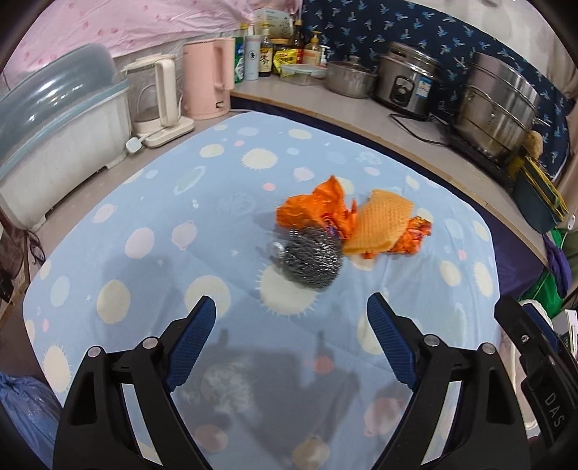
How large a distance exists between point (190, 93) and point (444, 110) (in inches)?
40.54

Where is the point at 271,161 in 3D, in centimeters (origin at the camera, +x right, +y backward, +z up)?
(-3.1, -36.9, 12.7)

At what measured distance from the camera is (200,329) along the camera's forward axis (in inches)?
3.62

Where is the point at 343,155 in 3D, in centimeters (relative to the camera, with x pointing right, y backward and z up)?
(10.6, -41.1, 15.6)

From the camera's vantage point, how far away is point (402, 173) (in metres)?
0.398

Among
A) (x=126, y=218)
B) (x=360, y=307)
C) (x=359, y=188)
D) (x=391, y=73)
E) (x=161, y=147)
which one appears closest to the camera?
(x=360, y=307)

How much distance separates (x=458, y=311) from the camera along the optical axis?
0.226 m

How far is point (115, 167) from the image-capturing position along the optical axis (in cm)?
37.2

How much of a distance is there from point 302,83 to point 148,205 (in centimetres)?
68.8

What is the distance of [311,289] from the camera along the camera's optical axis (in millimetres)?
229

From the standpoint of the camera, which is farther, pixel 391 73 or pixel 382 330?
pixel 391 73

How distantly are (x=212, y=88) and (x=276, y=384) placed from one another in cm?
64.7

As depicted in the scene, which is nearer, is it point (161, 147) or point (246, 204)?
point (246, 204)

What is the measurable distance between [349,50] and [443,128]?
1.917 feet

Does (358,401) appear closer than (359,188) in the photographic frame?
Yes

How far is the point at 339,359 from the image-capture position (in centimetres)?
18.5

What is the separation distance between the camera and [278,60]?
2.298ft

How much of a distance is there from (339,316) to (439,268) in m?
0.177

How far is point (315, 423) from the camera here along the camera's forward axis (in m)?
0.143

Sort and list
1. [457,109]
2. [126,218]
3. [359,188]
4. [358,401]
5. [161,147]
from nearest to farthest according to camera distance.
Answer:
1. [358,401]
2. [126,218]
3. [359,188]
4. [161,147]
5. [457,109]

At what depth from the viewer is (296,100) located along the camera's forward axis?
1.794ft

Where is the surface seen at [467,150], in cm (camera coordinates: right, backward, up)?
(53.1, -46.9, 25.0)

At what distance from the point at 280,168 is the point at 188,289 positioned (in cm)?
24.2
